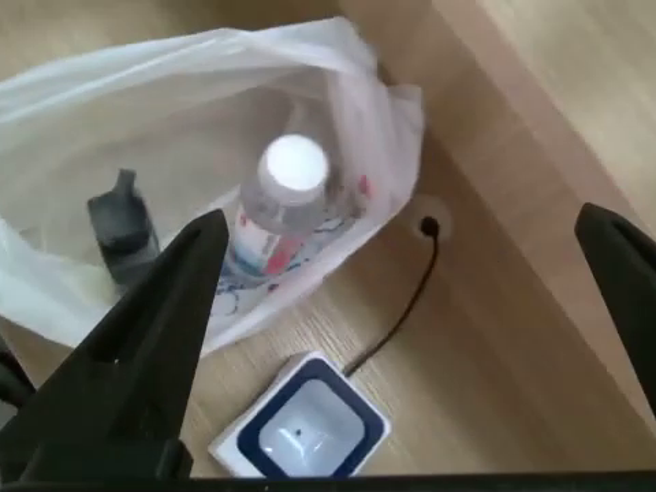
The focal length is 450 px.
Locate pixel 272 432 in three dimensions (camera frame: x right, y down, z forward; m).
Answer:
(-0.046, 0.158, 0.384)

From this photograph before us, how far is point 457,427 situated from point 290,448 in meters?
0.168

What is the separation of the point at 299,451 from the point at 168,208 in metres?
0.249

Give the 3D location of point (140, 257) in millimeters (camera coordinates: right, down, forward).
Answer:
(-134, 8, 334)

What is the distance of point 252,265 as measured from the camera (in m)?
0.390

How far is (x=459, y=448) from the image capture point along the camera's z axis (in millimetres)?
431

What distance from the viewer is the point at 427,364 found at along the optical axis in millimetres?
447

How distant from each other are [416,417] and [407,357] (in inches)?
2.27

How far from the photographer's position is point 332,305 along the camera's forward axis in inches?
17.68

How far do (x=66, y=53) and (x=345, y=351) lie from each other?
1.232ft

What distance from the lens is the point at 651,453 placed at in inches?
18.60

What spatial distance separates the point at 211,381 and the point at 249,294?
0.083 meters

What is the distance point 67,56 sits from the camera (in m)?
0.422

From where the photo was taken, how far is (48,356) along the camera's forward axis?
0.376 meters

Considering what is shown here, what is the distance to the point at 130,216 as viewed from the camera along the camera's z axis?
316 mm

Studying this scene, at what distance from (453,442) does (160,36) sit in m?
0.493

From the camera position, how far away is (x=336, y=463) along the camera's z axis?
394 mm

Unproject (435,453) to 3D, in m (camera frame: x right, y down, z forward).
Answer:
(0.105, 0.201, 0.426)
